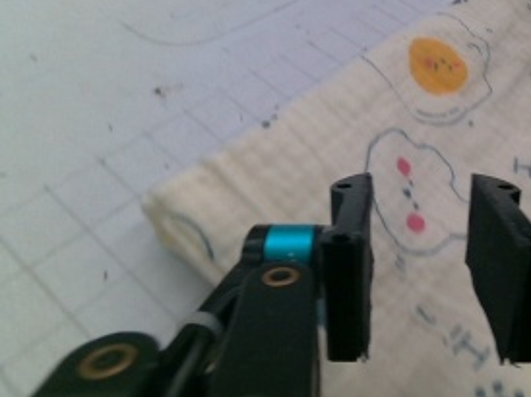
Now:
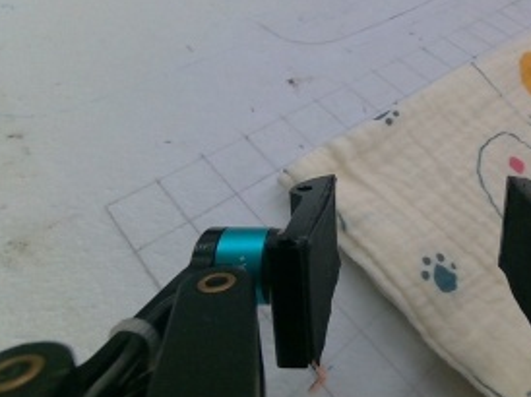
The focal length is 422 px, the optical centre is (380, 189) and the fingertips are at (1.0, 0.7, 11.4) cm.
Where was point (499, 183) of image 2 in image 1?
[386, 186]
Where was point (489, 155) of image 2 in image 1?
[377, 156]
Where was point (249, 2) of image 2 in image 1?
out of view
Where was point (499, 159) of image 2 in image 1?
[386, 160]
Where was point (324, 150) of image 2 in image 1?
[197, 165]
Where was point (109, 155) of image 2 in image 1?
out of view
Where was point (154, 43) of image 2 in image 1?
out of view
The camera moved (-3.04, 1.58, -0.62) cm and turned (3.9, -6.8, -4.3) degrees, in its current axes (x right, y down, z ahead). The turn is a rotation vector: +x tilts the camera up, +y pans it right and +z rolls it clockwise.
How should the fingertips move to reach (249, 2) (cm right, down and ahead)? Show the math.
Same point in image 1: out of view, so can't triangulate
Depth by eye ≈ 24.8 cm
Right of the camera = (x - centre x) · depth / focal length = (249 - 380) · 24.8 / 422 = -7.7 cm
Down from the camera = (y - centre y) · depth / focal length = (2 - 189) · 24.8 / 422 = -11.0 cm
Offset = (right, down, depth) - fingertips = (-7.7, -11.0, 24.8) - (1.0, 0.7, 11.4) = (-8.7, -11.7, 13.4) cm
Between the fingers? no
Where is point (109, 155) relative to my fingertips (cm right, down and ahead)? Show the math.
Same point in image 1: out of view, so can't triangulate
Depth by eye ≈ 16.6 cm
Right of the camera ≈ -10.8 cm
Down from the camera ≈ -1.4 cm
Offset = (right, down, depth) - fingertips = (-10.8, -1.4, 16.6) - (1.0, 0.7, 11.4) = (-11.8, -2.1, 5.2) cm
Between the fingers? no
